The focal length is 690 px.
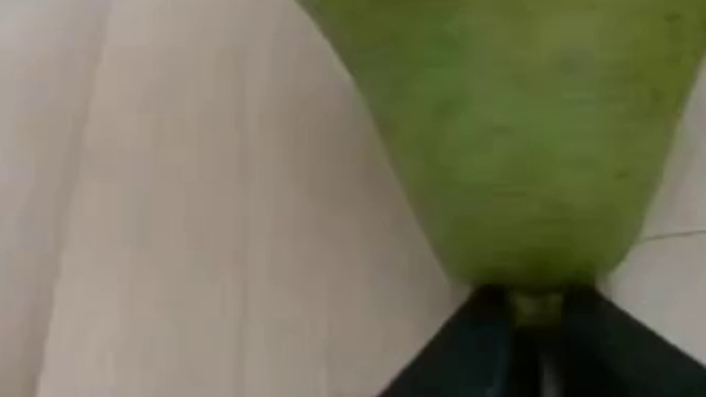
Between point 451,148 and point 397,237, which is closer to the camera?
point 451,148

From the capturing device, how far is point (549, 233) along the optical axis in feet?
0.280

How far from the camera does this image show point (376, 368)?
0.105m

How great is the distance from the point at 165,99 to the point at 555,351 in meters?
0.085

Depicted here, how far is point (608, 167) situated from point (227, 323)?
2.52 inches

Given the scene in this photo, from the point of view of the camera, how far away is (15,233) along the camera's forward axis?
128mm

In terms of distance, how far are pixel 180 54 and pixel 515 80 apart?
8.1cm

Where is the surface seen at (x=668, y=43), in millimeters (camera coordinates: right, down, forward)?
(38, -19, 78)

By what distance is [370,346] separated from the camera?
10.7 cm

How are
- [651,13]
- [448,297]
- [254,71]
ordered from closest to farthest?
[651,13] → [448,297] → [254,71]

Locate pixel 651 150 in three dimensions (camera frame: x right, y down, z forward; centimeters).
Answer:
(3.9, -0.6, 8.5)

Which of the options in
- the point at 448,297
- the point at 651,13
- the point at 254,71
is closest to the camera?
the point at 651,13

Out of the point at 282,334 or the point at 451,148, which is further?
the point at 282,334

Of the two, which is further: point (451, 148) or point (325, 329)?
point (325, 329)

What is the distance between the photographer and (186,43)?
0.142 meters

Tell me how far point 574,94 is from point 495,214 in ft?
0.059

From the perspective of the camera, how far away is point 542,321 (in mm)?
93

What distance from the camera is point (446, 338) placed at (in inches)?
3.29

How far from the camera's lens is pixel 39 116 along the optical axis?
0.458 ft

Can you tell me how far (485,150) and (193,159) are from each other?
6.3 centimetres

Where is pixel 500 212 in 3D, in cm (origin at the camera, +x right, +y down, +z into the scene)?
(1.9, 0.2, 8.6)

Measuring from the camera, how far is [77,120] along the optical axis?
0.137 metres

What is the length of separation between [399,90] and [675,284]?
0.054 meters
